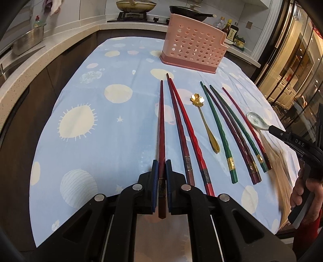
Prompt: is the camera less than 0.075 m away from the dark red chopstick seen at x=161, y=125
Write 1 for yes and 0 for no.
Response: 0

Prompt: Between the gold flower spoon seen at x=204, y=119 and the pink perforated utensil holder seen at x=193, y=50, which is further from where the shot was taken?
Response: pink perforated utensil holder

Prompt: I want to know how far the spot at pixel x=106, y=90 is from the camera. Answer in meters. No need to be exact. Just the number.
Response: 0.20

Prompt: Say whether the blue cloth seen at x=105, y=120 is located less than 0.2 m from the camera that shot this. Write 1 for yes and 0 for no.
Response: 1

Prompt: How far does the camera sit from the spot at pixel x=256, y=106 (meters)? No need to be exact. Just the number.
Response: 0.30

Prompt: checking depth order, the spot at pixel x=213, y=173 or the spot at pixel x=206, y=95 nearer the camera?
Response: spot at pixel x=213, y=173

